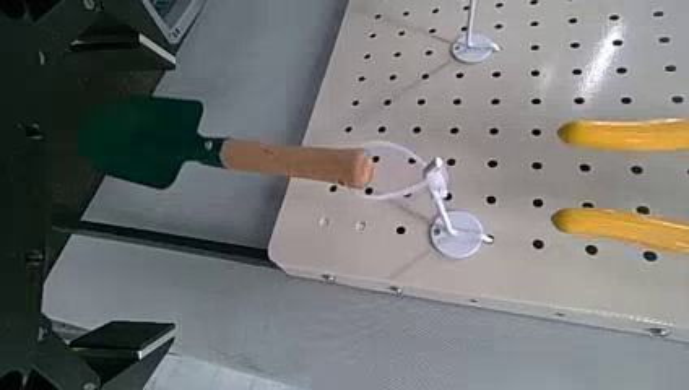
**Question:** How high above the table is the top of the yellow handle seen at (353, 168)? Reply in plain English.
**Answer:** The top of the yellow handle seen at (353, 168) is 125 millimetres above the table.

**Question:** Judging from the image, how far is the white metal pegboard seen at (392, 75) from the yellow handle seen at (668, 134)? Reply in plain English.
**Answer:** The distance of the white metal pegboard seen at (392, 75) from the yellow handle seen at (668, 134) is about 217 millimetres.

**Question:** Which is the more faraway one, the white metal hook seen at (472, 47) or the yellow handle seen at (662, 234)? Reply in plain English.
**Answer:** Of the white metal hook seen at (472, 47) and the yellow handle seen at (662, 234), the camera is farther from the white metal hook.

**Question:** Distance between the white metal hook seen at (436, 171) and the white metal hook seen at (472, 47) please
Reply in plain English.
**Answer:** Going straight from the white metal hook seen at (436, 171) to the white metal hook seen at (472, 47) covers 199 millimetres.

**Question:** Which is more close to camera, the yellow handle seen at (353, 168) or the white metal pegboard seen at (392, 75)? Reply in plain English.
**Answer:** Of the yellow handle seen at (353, 168) and the white metal pegboard seen at (392, 75), the one in front from the camera's view is the yellow handle.

